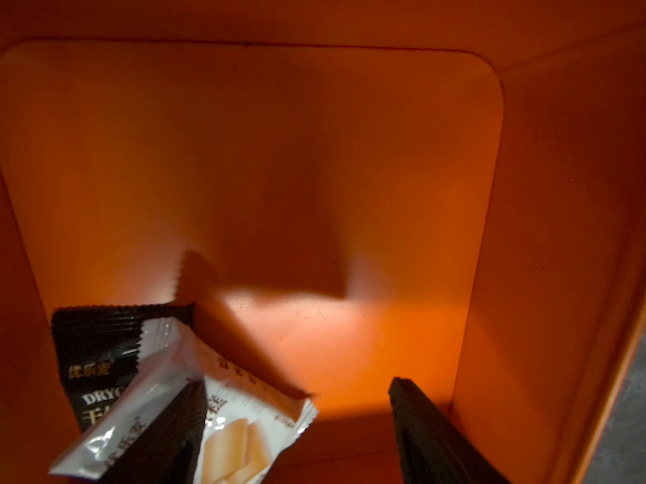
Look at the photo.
Relative to the black packet near (94,347), is a leftward gripper move in the camera view a move away from or toward it?
A: away from
B: toward
B
If the wrist camera rolled 180 degrees about its lens axis, on which side of the white cookie packet near (242,432) would the black packet near (94,347) appear, left or right?
A: left
B: right
B
